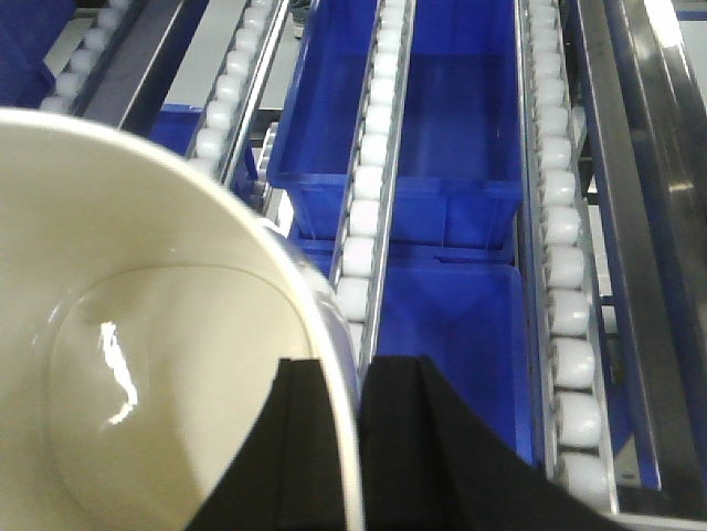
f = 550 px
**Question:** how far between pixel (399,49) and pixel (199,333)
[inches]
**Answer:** Looks like 17.8 inches.

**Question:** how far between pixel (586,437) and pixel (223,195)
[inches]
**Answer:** Looks like 11.9 inches.

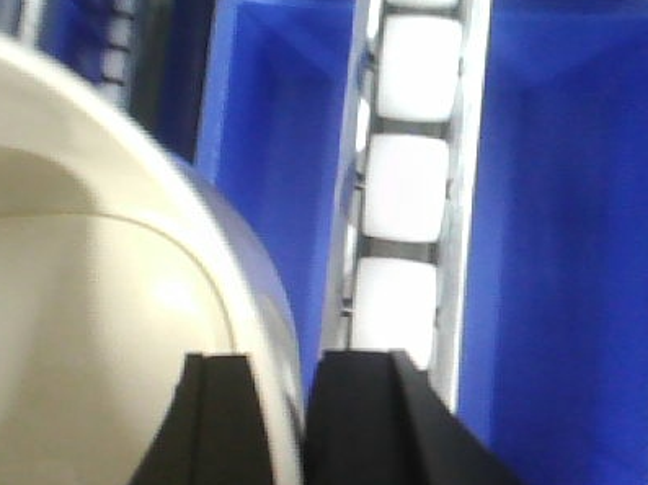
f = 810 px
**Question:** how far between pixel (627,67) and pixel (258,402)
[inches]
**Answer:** Looks like 23.4 inches.

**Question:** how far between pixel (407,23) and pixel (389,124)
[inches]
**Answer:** Looks like 1.2 inches.

